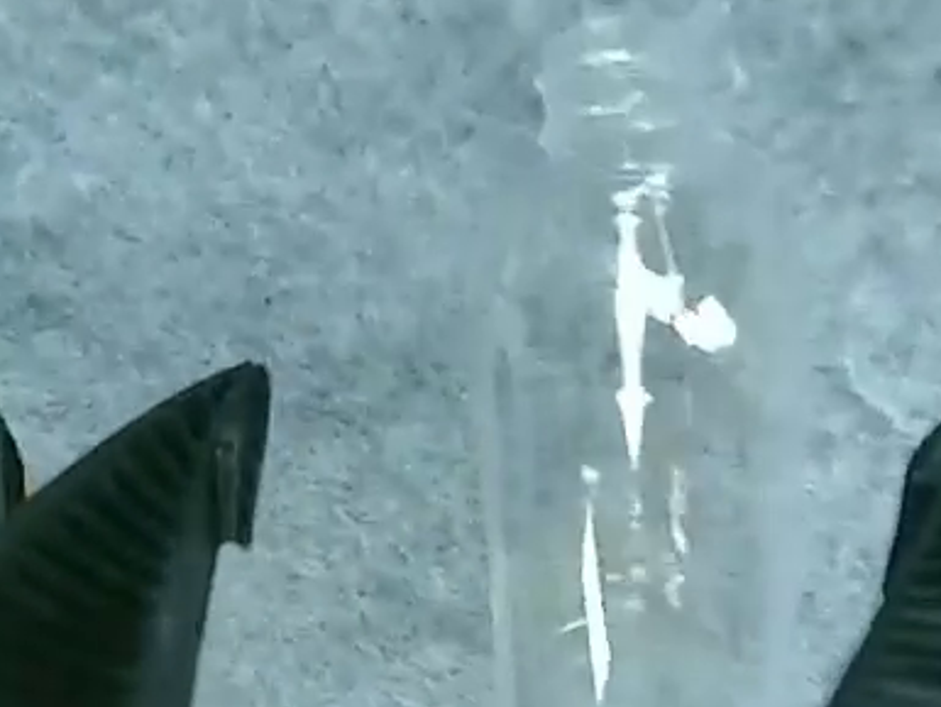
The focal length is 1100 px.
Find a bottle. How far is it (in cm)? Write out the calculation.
Location: (639, 392)
Edges: (482, 395), (795, 395)
Size in pixels = 795 - 482 = 313 px
True size: about 4.6 cm
Depth = focal length * true size / size in pixels = 1100 * 4.6 / 313 = 16.2 cm
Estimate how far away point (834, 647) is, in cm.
18.0
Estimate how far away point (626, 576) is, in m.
0.183
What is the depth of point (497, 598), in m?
0.192
